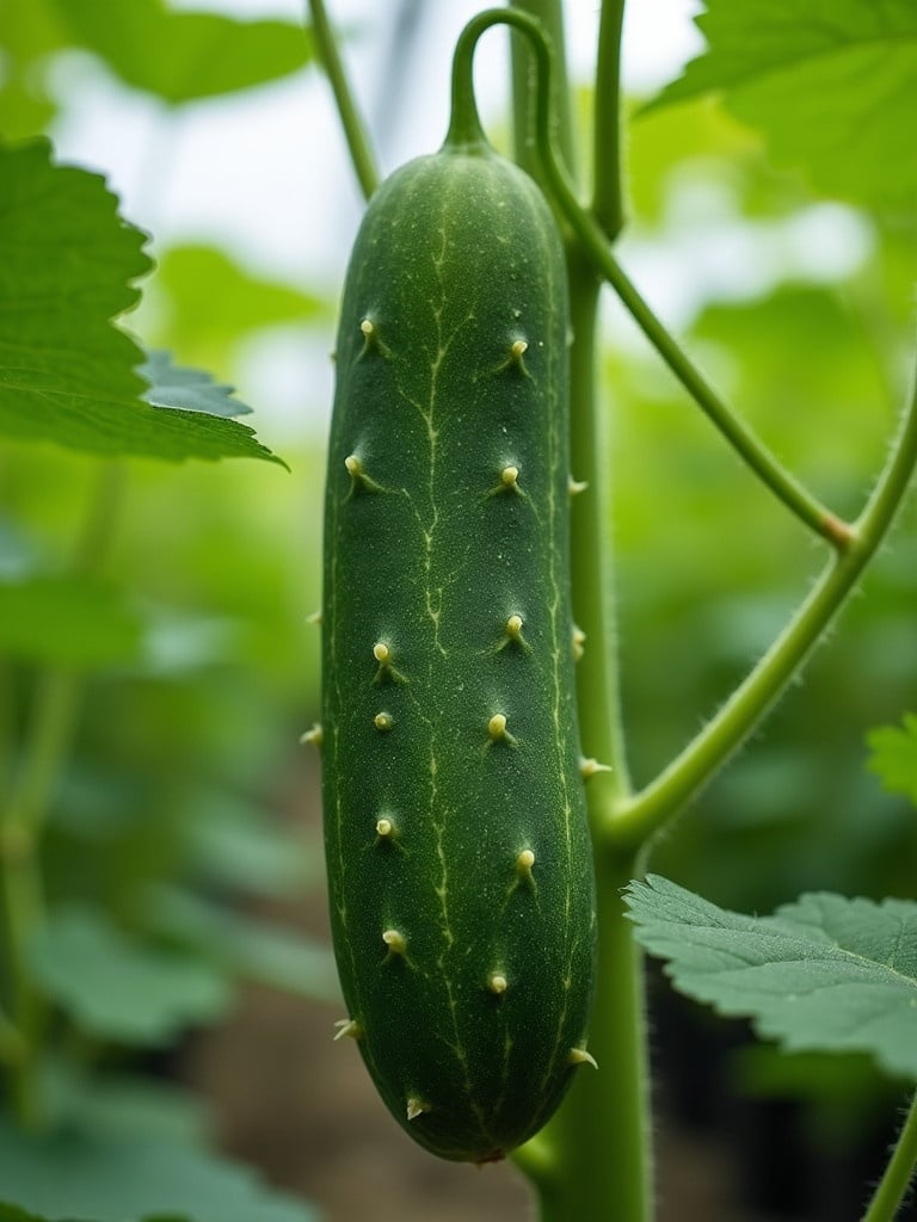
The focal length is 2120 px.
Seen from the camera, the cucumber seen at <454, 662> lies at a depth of 0.321 metres.
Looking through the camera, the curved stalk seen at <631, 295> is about 0.352 metres away.
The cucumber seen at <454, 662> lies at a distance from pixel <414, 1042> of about 0.057 metres.
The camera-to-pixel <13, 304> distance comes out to 0.330 metres.
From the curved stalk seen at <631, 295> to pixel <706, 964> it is 0.117 metres.
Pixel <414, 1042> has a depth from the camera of 0.317 metres.
